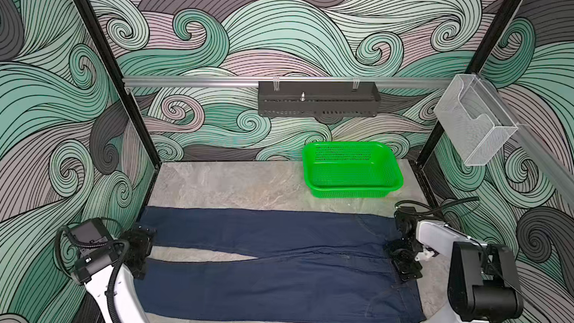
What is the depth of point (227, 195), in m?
1.136
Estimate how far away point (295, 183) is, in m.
1.178
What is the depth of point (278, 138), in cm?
120.4
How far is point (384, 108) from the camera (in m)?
1.094
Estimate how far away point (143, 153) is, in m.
1.182
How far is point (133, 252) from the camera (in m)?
0.635
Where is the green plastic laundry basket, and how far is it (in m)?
(331, 169), 1.220 m
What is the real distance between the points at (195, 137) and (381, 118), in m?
0.779
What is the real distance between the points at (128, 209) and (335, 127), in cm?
88.7
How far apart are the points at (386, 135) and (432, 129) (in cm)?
18.1
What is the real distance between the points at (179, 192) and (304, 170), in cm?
51.9
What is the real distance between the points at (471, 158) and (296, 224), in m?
0.605
